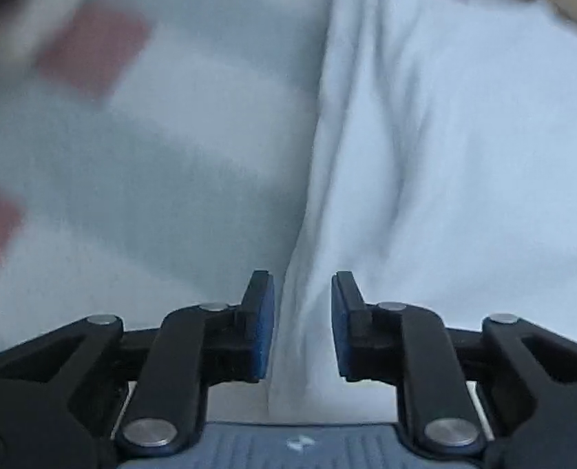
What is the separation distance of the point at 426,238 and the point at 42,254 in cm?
15.5

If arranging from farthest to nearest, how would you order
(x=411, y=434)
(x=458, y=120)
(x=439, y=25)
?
(x=439, y=25)
(x=458, y=120)
(x=411, y=434)

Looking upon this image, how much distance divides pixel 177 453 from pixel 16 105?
0.20 m

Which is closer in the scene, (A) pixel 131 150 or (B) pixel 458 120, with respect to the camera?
(A) pixel 131 150

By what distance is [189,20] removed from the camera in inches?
10.41

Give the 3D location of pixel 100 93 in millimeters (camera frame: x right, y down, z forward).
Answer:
(-89, -64, 224)

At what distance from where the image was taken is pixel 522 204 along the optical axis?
23.7 cm

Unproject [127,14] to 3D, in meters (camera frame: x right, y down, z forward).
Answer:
(-0.088, -0.117, 0.250)

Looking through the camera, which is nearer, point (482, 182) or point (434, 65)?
point (482, 182)

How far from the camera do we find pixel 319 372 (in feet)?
0.51

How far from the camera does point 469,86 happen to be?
27.6 cm

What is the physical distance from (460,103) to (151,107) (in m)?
0.16

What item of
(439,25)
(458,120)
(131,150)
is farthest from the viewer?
(439,25)

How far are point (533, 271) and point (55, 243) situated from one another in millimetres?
204

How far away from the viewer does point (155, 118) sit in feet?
0.75

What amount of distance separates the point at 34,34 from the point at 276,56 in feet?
0.44

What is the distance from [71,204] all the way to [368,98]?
0.510ft

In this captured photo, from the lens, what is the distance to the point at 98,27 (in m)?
0.24

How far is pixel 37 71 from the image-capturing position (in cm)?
21.5

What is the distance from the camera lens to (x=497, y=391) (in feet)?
0.27

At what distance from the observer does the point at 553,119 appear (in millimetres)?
281

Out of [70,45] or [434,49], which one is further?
[434,49]

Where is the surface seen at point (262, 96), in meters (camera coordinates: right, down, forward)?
(-0.013, -0.071, 0.260)
